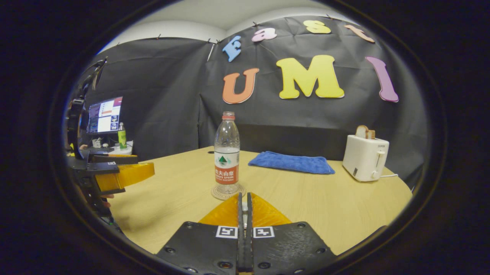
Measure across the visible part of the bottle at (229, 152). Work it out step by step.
Real size ≈ 5.6 cm
Edges: (214, 152), (239, 152)
Apparent size = 239 − 214 = 25 px
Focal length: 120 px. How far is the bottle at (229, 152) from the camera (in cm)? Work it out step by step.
Depth = focal length × real size ÷ apparent size = 120 × 5.6 ÷ 25 = 26.9 cm
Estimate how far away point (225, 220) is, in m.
0.079
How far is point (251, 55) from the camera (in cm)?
74.8
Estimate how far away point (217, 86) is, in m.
0.951
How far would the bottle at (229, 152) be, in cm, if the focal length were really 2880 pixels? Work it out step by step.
Depth = focal length × real size ÷ apparent size = 2880 × 5.6 ÷ 25 = 645.1 cm
